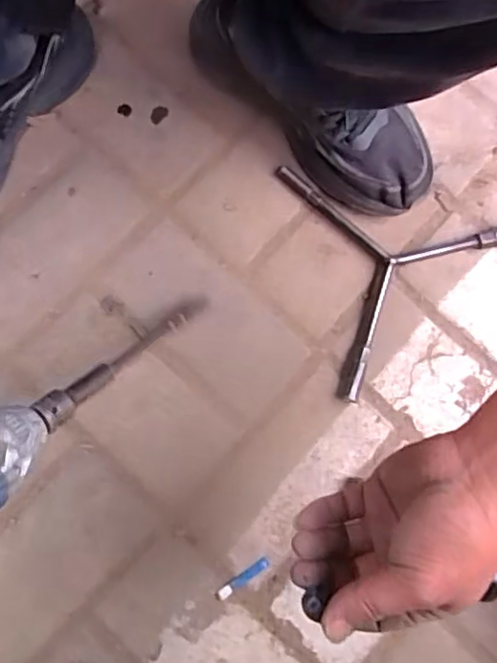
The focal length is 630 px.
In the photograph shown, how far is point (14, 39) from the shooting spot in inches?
17.14

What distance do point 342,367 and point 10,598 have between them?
340 millimetres

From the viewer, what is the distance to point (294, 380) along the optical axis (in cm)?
56.3

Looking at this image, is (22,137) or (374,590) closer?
(374,590)

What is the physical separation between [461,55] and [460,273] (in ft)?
0.93

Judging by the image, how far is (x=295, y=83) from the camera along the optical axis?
0.45 meters

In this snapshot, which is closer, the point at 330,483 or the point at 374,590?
the point at 374,590

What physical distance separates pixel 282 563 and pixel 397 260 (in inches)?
11.45

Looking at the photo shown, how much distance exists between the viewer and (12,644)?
50.1cm

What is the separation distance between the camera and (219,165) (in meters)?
0.59

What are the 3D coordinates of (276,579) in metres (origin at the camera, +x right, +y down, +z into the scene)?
(0.022, 0.204, 0.528)

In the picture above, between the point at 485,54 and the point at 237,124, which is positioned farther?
the point at 237,124

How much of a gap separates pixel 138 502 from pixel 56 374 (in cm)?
13.0

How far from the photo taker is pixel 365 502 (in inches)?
14.79

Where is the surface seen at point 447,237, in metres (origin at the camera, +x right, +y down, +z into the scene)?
(0.186, -0.090, 0.601)

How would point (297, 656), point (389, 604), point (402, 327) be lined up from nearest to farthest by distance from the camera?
point (389, 604) → point (297, 656) → point (402, 327)

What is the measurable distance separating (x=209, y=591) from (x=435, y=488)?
0.27 m

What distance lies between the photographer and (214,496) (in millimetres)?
539

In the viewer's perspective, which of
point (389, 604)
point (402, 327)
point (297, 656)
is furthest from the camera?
point (402, 327)

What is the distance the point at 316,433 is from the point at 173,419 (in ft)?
0.41

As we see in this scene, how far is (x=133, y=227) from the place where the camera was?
573 mm

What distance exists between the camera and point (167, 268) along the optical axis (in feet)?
1.86

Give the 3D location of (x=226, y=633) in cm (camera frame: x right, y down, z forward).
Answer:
(-1.9, 24.5, 51.7)
